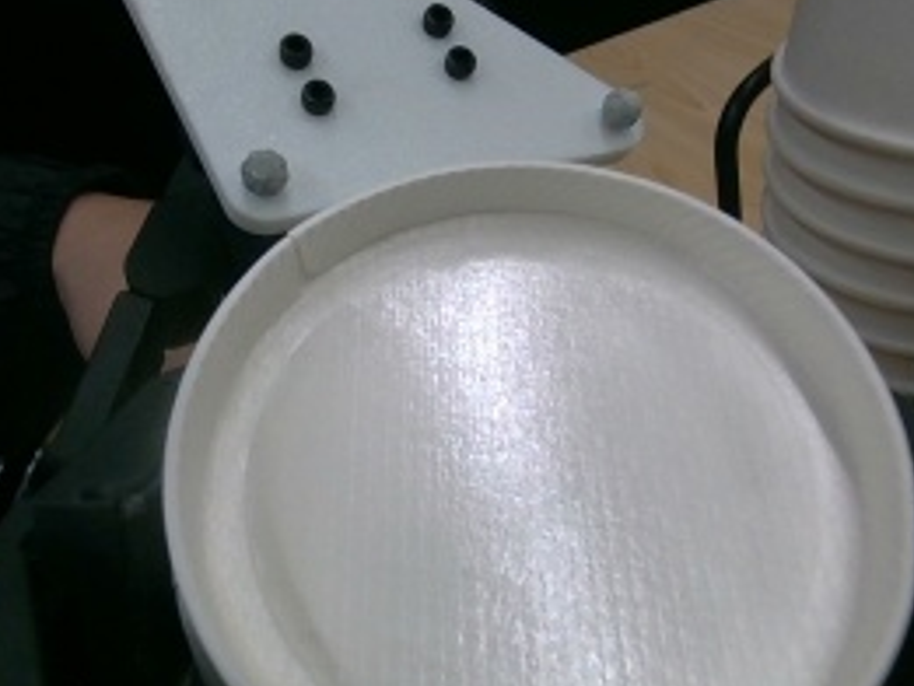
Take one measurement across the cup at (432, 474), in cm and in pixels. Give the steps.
Real size ≈ 7.1 cm
Opposite edges: (166, 474), (912, 474)
Size in the image = 912 - 166 = 746 px
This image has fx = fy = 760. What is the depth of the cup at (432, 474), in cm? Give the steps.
Depth = focal length × real size / size in the image = 760 × 7.1 / 746 = 7.2 cm
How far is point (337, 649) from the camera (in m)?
0.067
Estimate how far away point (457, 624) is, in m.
0.069
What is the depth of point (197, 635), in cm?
6.5
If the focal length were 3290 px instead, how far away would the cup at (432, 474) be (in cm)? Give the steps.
Depth = focal length × real size / size in the image = 3290 × 7.1 / 746 = 31.3 cm
